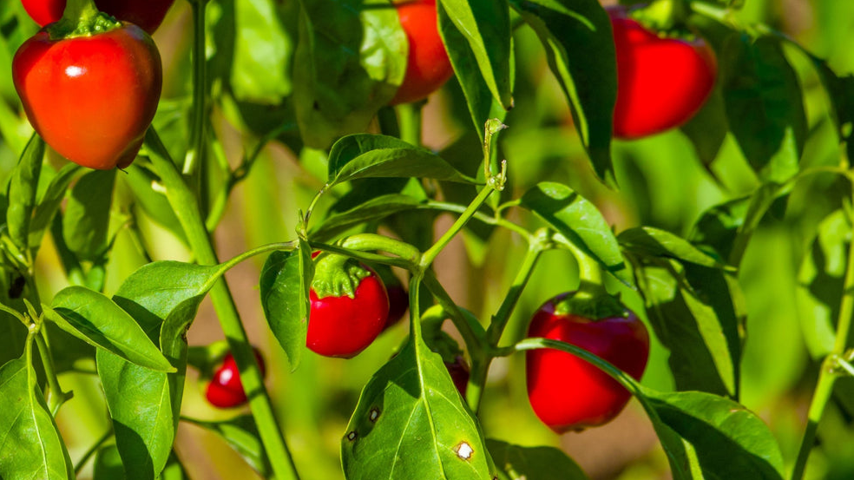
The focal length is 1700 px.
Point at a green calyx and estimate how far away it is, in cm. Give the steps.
Location: (592, 305)
Opposite edges: (555, 305), (626, 307)
Span in the image = √((626 - 555)² + (307 - 305)²) = 71 px
True span ≈ 1.6 cm
Depth = focal length · true span / span in the image = 1700 · 1.6 / 71 = 38.3 cm
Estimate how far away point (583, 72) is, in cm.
37.9
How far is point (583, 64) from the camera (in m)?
0.379
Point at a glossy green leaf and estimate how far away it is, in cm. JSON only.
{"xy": [149, 387], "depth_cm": 33.3}
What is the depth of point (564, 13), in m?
0.382
